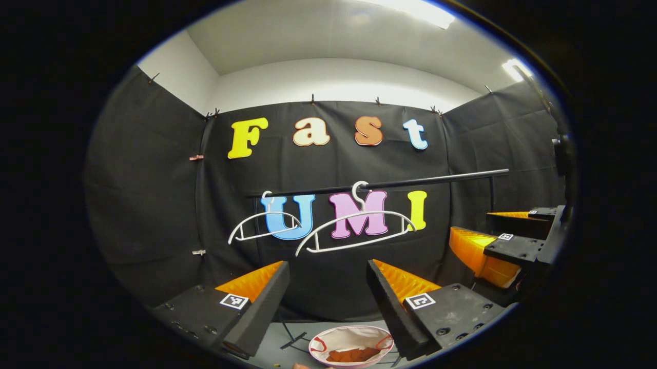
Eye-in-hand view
Which of the two, pixel column 337, row 191 or pixel column 368, row 117, is further from the camera?
Pixel column 368, row 117.
farther from camera: pixel column 226, row 126 or pixel column 402, row 103?
Pixel column 402, row 103.
What's the as-the-crow-flies distance from pixel column 371, row 304 to pixel column 402, row 103 in centimeters?
183.7 cm.
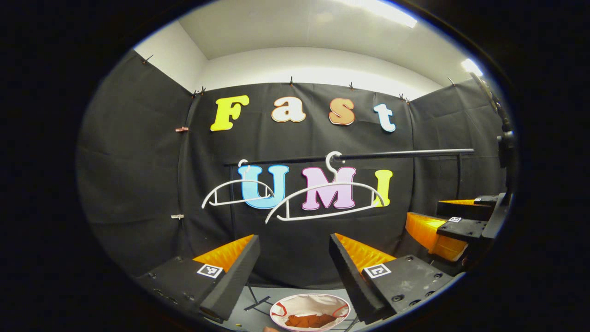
What's the as-the-crow-flies distance from pixel column 421, row 160 to pixel column 296, row 103 in centimeters?
117.6 cm.
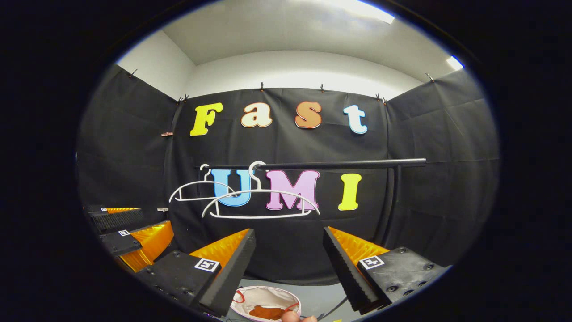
What's the as-the-crow-flies distance from pixel column 193, row 95 to pixel column 259, row 97 in centimeters?
76.8 cm.
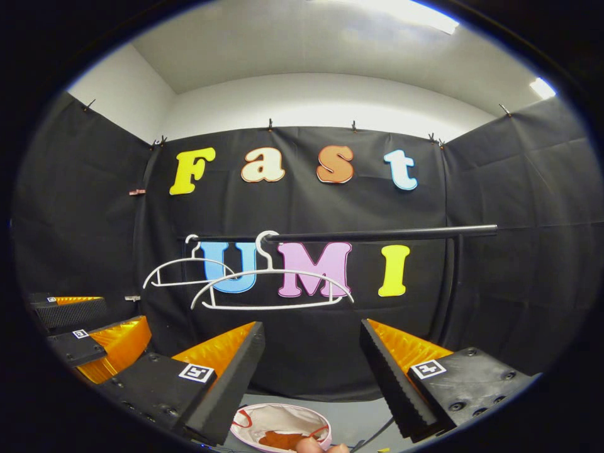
What's the as-the-crow-flies distance from pixel column 330, row 332 to pixel column 396, row 151 in centimeters?
126.5 cm.
